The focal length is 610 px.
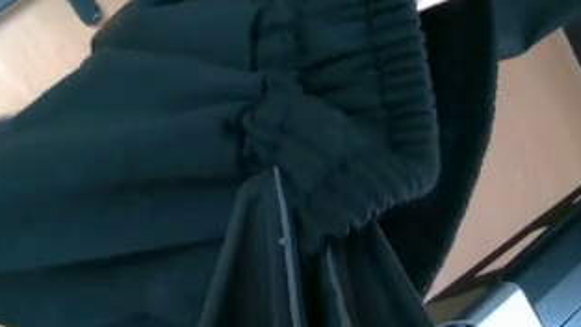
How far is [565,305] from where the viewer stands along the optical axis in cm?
50.2

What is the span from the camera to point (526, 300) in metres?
0.49

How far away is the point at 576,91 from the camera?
70.63 inches

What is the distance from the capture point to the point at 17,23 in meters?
1.19

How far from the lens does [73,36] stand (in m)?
1.23

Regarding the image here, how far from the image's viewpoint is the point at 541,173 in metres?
1.75

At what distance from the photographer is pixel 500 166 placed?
5.530 ft

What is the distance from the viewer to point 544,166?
1.75 metres
